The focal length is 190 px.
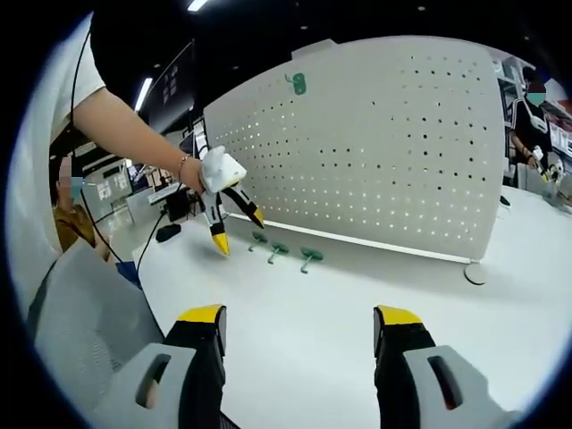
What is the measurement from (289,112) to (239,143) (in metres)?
0.17

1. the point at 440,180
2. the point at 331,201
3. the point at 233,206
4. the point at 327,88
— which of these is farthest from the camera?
the point at 233,206

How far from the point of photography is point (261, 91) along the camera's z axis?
1.104ft

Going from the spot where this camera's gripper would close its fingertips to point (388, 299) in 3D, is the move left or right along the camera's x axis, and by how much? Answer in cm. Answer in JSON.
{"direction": "right", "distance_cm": 11.4}

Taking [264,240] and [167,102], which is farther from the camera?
[167,102]

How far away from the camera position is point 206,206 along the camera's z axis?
0.34 metres

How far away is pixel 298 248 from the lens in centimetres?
37.3

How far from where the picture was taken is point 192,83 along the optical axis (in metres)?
0.51

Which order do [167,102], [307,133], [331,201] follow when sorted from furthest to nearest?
[167,102] → [331,201] → [307,133]

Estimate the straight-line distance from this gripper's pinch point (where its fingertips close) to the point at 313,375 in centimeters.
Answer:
10.5

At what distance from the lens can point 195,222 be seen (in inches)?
23.48

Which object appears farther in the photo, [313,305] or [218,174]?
[218,174]

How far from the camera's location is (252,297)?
26.4cm

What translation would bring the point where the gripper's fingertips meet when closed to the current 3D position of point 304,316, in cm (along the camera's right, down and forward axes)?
(-0.2, 7.0, 9.3)

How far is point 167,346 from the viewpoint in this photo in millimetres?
53

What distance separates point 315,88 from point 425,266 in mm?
361

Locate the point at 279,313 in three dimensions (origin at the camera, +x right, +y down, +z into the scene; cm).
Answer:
(-2.3, 12.5, 23.1)

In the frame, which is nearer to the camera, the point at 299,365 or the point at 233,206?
the point at 299,365

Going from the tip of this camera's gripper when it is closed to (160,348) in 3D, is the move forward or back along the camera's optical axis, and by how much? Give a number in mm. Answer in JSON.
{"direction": "back", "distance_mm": 78}

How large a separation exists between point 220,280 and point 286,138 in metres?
0.30

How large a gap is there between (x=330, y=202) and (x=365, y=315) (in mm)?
219

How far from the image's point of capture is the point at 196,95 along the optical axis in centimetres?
53.4

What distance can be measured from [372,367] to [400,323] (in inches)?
4.47

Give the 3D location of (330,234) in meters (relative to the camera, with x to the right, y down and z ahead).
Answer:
(0.070, 0.031, 0.392)

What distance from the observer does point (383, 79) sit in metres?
0.20

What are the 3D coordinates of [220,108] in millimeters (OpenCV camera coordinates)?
(-213, -310, 430)

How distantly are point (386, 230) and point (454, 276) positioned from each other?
0.502 feet
